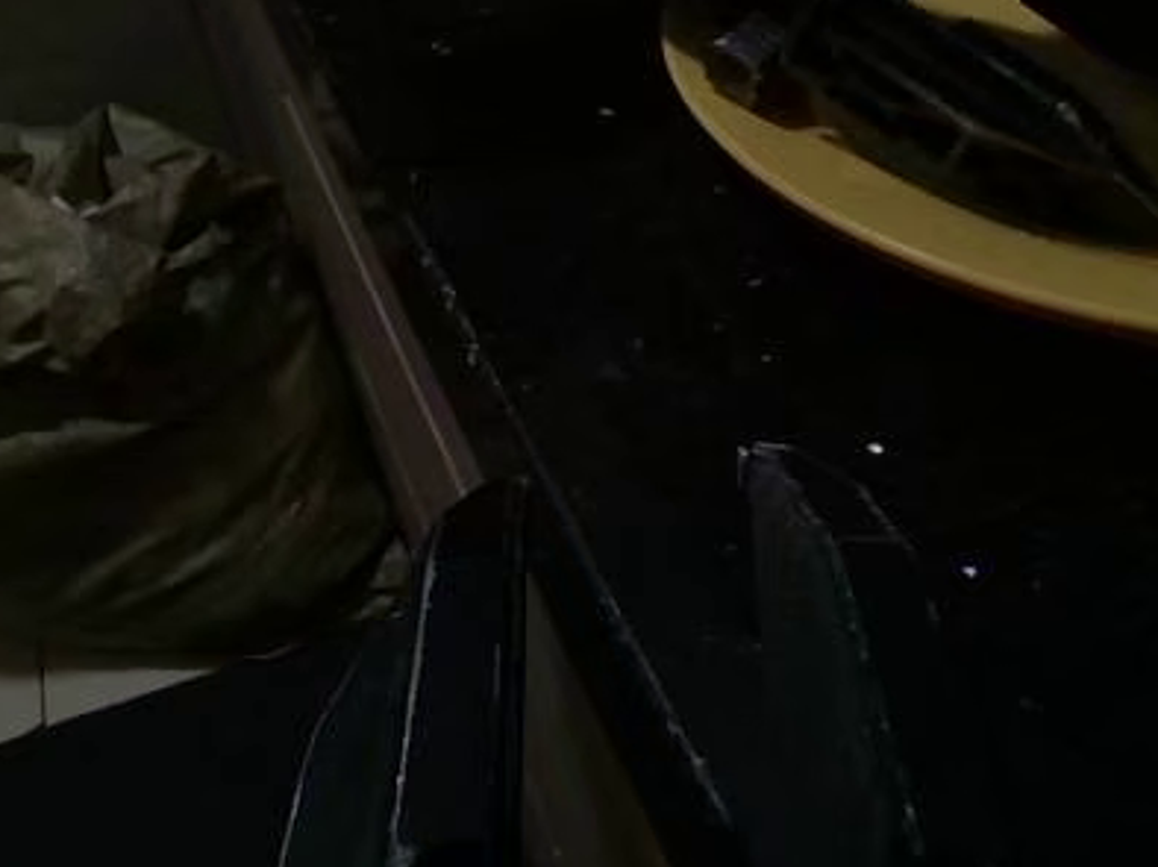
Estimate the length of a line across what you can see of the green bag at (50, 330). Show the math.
True size ~ 46.7 cm
Endpoints: (27, 131), (88, 645)
Apparent size = sqrt((88 - 27)**2 + (645 - 131)**2) = 518 px
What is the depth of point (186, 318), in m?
0.973
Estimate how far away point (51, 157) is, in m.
1.039
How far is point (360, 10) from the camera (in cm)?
33.0
